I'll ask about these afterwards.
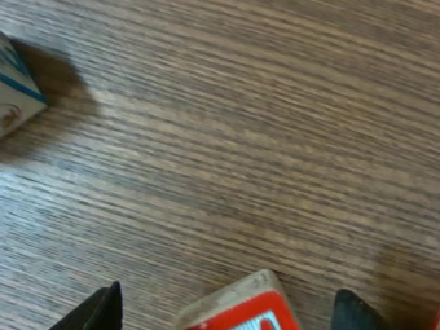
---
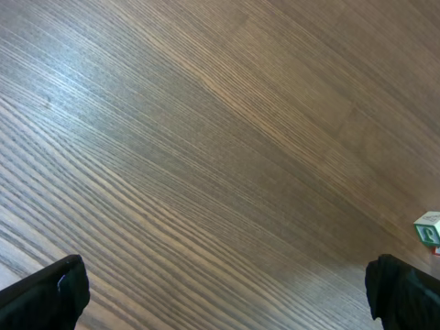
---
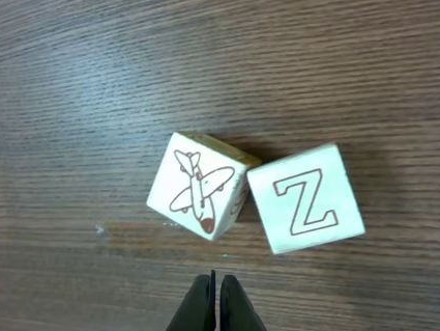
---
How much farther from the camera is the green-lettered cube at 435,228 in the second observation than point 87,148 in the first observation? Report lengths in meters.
0.204 m
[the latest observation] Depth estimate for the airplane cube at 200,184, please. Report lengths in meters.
0.119 m
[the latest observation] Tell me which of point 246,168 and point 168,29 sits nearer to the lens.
point 246,168
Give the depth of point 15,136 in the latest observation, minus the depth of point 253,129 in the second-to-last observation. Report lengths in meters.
-0.137 m
